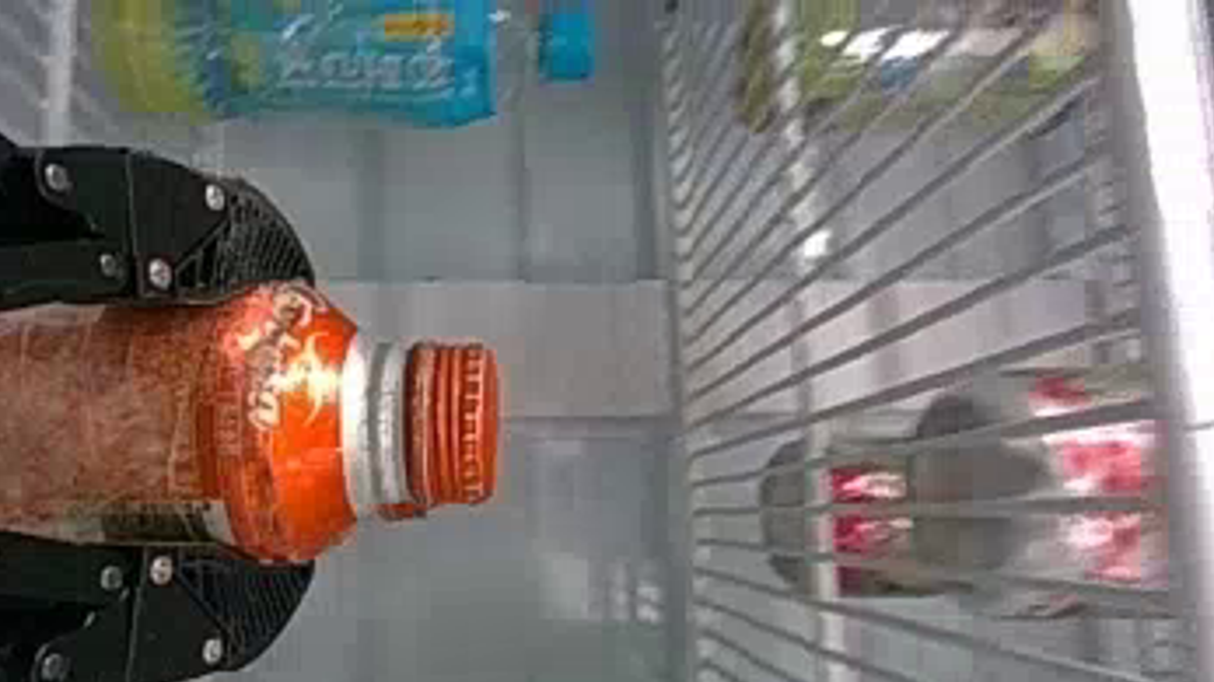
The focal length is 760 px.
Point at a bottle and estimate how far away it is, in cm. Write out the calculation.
Pixel: (225, 424)
Edges: (208, 309), (208, 540)
Apparent size = 540 - 309 = 231 px
Physical size ~ 4.4 cm
Depth = focal length * physical size / apparent size = 760 * 4.4 / 231 = 14.5 cm
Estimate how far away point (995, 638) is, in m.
0.477
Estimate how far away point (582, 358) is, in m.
0.464
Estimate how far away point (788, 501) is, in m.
0.315
